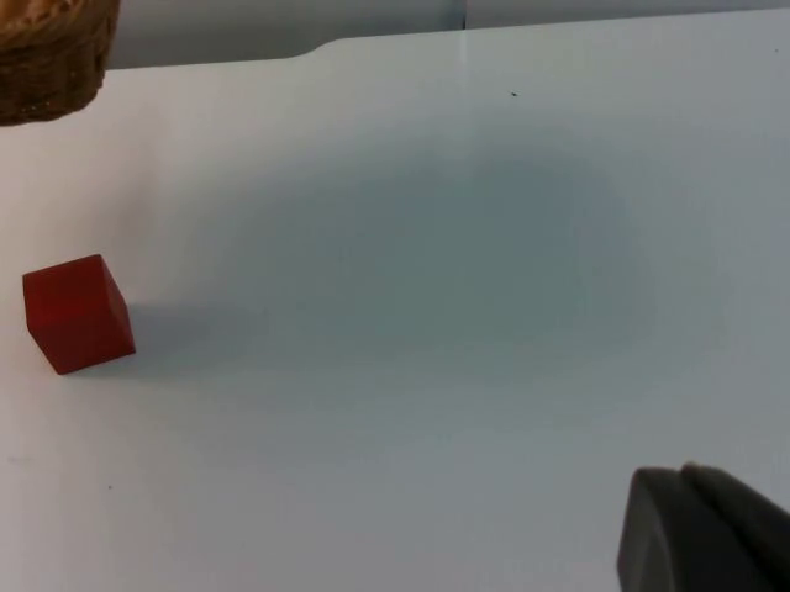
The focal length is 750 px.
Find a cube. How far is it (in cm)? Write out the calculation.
Position in the image: (78, 315)
Edge pixels: (62, 264), (91, 365)
Apparent size = √((91 - 62)² + (365 - 264)²) = 105 px
Actual size ≈ 6.7 cm
Depth = focal length × actual size / apparent size = 750 × 6.7 / 105 = 47.9 cm
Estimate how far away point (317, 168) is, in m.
0.615
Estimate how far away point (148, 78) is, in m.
0.713
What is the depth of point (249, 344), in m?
0.499
